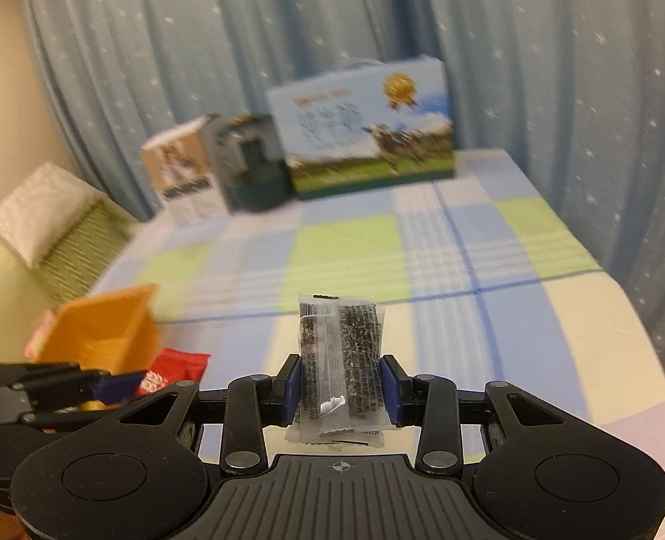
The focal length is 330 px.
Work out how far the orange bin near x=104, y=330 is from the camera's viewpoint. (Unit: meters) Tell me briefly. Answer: Somewhere near 0.409 metres.
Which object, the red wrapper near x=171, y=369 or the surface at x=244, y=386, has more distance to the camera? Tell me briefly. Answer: Farther: the red wrapper near x=171, y=369
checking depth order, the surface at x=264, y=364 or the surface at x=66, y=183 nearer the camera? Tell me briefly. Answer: Looks like the surface at x=264, y=364.
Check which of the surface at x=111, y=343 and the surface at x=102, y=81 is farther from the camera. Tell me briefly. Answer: Looks like the surface at x=102, y=81.
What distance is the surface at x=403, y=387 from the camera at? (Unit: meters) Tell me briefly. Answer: Close to 0.099 metres.
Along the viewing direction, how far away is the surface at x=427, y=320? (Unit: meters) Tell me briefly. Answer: Maybe 0.323 metres.
